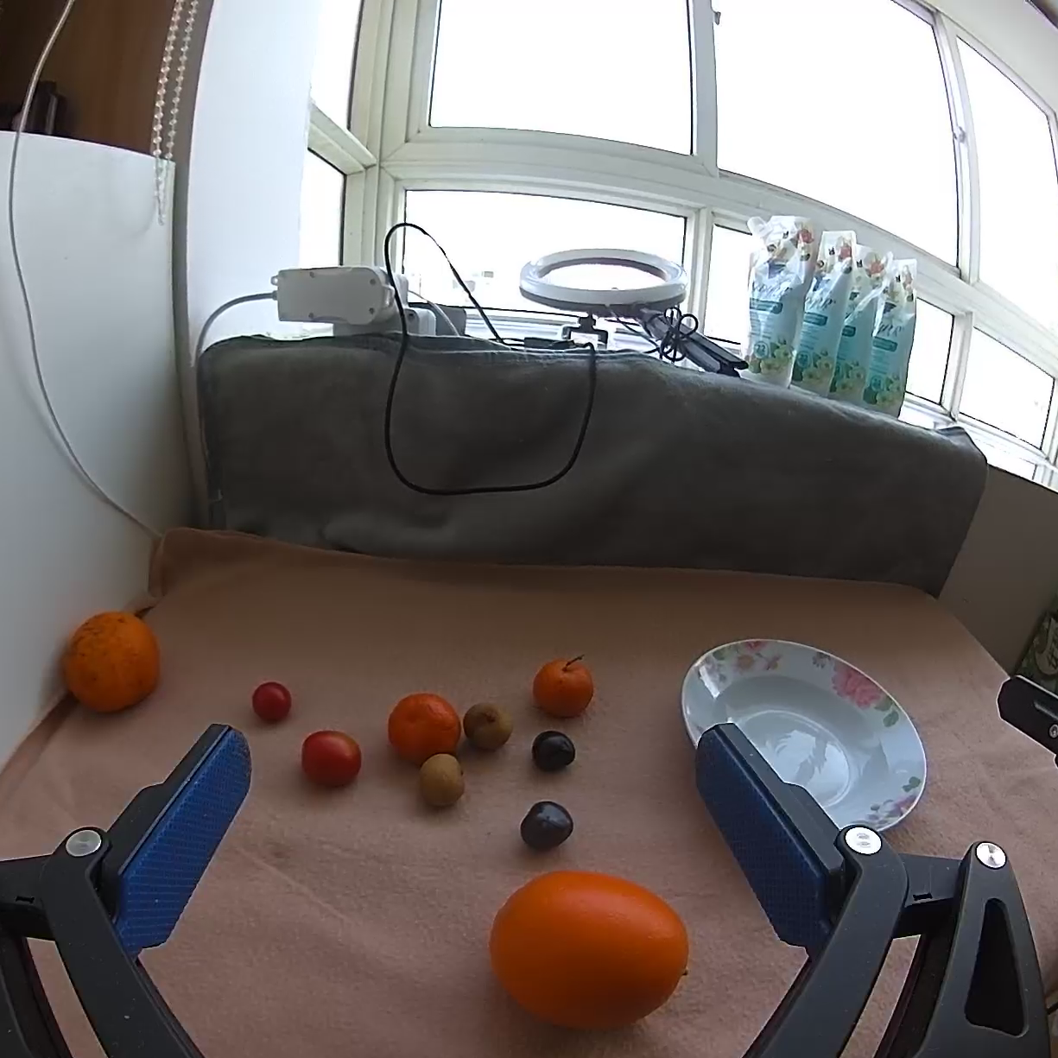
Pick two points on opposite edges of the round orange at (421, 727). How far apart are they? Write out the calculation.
Physical size: about 4.1 cm
Edge pixels: (388, 739), (457, 715)
Apparent size = sqrt((457 - 388)^2 + (739 - 715)^2) = 73 px
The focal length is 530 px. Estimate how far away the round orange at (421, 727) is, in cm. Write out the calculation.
Depth = focal length * physical size / apparent size = 530 * 4.1 / 73 = 29.8 cm
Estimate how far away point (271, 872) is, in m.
0.21
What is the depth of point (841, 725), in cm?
29.4
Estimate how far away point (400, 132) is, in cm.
83.6
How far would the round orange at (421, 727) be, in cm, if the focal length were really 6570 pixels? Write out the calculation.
Depth = focal length * physical size / apparent size = 6570 * 4.1 / 73 = 369.0 cm
